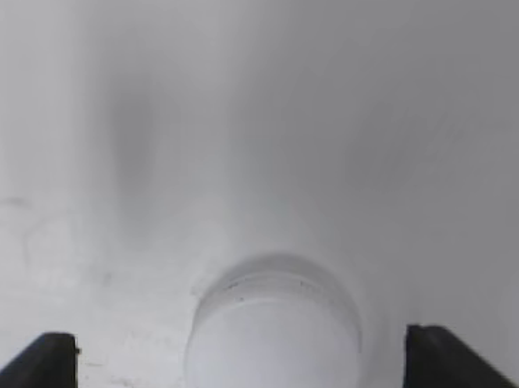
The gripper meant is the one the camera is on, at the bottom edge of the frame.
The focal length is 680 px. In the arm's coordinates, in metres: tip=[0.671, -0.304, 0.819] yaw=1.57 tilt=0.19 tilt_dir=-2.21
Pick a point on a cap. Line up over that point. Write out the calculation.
Cap: at (273, 345)
Going straight down, the gripper lands at: (261, 306)
Gap right in the image ≈ 0.002 m
Gap up in the image ≈ -0.010 m
Image right, in the arm's axes = (cos(yaw), sin(yaw)) = (cos(1.57), sin(1.57)) = (0.001, 1.000)
Image up, in the arm's axes = (-sin(yaw), cos(yaw)) = (-1.000, 0.001)
Move = gap right * image right + gap up * image up = 0.002 * (0.001, 1.000) + (-0.010) * (-1.000, 0.001) = (0.010, 0.002) m
New position = tip + move = (0.671, -0.304) + (0.010, 0.002) = (0.681, -0.302) m
Length of the move = sqrt(0.010^2 + 0.002^2) = 0.010 m
Lined up to begin with (within 0.02 m)? 0.010 < 0.02, so yes
